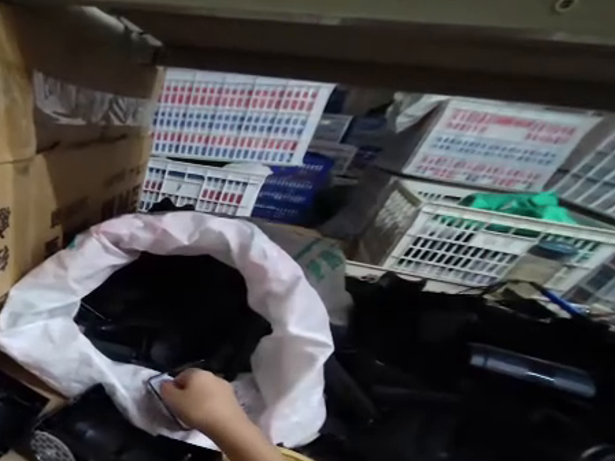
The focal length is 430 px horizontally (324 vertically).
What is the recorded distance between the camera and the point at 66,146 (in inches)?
21.00

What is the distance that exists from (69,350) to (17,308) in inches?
3.58

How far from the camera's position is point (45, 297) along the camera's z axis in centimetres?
41.5

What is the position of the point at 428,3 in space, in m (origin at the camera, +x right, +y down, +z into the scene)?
(0.055, -0.168, 0.352)

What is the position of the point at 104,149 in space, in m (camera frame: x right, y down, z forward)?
(-0.301, -0.187, 0.691)

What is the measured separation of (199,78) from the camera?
1.929m

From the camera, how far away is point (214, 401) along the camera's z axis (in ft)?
1.215

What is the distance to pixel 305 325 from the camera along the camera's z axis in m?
0.464

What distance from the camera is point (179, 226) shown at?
458 millimetres

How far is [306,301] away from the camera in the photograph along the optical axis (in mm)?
472

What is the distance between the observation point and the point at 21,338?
0.385 m

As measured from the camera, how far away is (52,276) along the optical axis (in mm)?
421

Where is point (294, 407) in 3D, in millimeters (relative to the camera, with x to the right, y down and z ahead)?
(0, 242, 472)

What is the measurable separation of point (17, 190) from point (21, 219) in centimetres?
4.6
